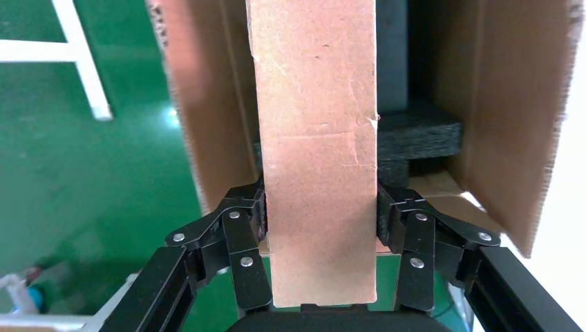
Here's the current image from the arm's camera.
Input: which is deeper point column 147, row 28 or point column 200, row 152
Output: Point column 147, row 28
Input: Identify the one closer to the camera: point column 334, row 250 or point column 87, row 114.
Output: Point column 334, row 250
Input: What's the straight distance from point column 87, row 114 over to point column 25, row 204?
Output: 74 centimetres
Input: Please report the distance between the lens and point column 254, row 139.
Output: 42 centimetres
